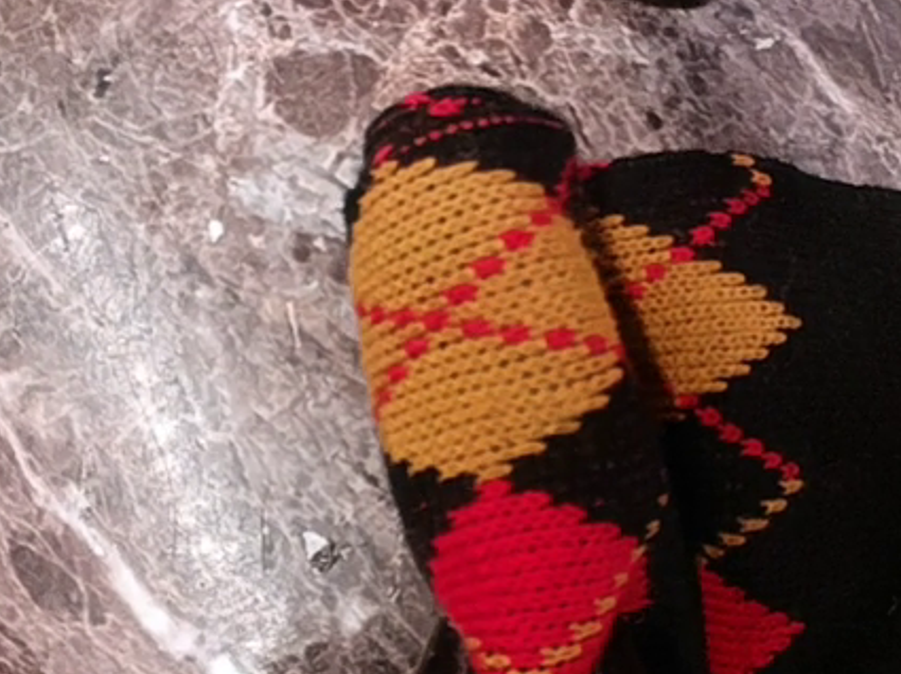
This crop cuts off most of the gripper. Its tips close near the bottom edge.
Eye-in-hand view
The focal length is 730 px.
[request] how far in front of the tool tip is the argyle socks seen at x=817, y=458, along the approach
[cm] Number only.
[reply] 2
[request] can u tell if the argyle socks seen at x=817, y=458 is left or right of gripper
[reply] right
